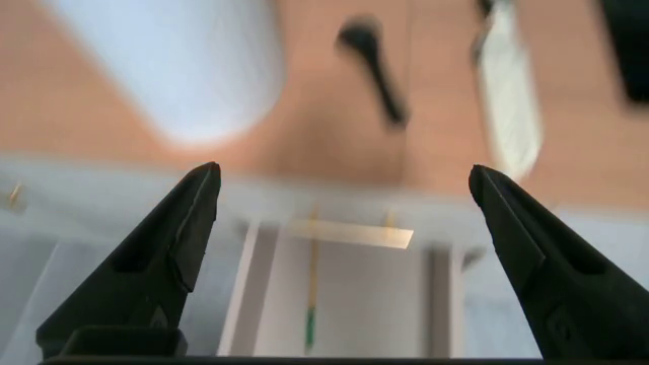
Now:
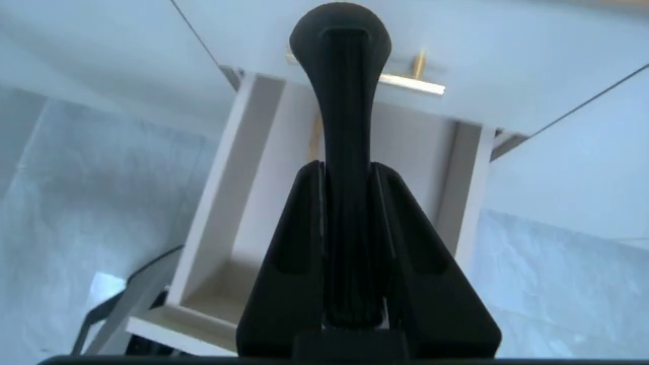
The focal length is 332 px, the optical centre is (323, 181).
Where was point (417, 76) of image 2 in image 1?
[389, 225]
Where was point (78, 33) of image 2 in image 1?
[114, 208]
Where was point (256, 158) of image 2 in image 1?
[263, 288]
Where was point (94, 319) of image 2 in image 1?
out of view
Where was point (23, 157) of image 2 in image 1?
[31, 300]
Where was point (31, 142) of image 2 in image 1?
[41, 283]
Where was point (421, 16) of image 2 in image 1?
[383, 198]
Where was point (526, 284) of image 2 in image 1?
out of view
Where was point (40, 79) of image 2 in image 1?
[62, 231]
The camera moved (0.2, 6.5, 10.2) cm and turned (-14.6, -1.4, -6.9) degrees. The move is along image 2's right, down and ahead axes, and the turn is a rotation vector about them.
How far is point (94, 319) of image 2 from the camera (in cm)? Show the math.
In image 1: out of view, so can't triangulate
Estimated depth ≈ 75.8 cm
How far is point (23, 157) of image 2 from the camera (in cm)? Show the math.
In image 1: (31, 300)
Lens distortion: small
Without the rotation = (31, 300) rotated by (14.6, 1.4, 6.9) degrees = (50, 177)
Parallax in x = 50 - 23 = 27 px
Pixels from centre = 50 - 323 = -273 px
Depth = (focal length · move right - pixels from centre · move ahead) / parallax = (332 · 0.2 - (-273) · 10.2) / 27 = (66.4 - (-2784.6)) / 27 = 2851 / 27 = 105.6 cm
